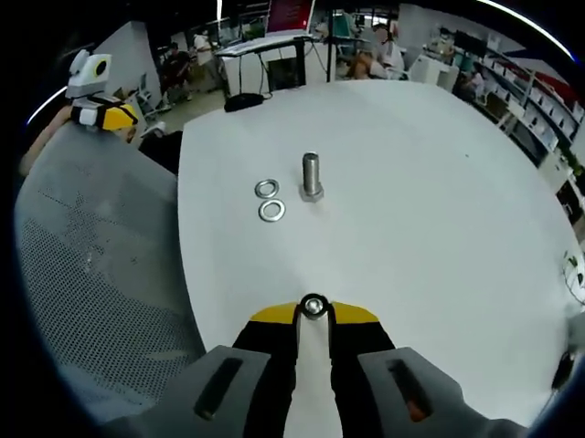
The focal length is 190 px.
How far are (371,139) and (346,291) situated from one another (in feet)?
0.941

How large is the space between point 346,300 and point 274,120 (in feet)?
1.257

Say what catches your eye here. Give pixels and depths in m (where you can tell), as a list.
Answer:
- small steel washer [313, 306]: 0.116 m
- grey mesh chair [91, 274]
- thicker threaded bolt [311, 176]: 0.225 m

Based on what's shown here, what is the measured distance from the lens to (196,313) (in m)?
0.176

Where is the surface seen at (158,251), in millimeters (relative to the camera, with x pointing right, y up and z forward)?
(-213, -48, 214)

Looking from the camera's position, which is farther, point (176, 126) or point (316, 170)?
point (176, 126)

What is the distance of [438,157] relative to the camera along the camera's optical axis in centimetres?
31.6

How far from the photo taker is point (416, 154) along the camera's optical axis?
0.316 metres

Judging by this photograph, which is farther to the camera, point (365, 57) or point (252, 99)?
point (365, 57)

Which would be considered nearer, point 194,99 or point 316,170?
point 316,170

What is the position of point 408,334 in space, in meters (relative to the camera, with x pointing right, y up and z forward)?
(0.107, -0.124, 0.158)

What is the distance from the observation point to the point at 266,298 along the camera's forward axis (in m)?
0.189

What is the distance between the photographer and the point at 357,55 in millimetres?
1662

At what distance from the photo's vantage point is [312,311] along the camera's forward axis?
0.115m

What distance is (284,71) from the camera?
1.678 m

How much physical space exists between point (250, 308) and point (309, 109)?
1.417 ft

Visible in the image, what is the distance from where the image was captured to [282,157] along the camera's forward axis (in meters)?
0.313

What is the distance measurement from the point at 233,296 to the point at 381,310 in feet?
0.525
